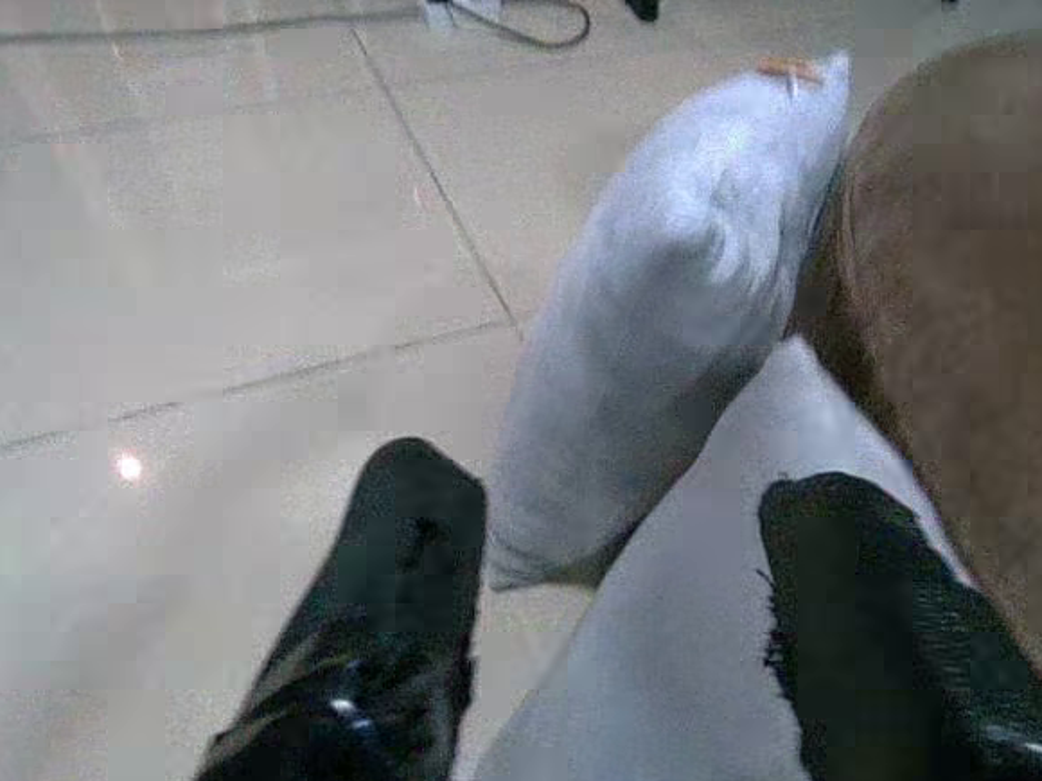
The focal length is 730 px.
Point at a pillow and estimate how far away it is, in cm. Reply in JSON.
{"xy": [665, 313], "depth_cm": 35.2}
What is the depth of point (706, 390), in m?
0.402
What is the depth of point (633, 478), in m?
0.474
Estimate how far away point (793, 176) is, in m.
0.398
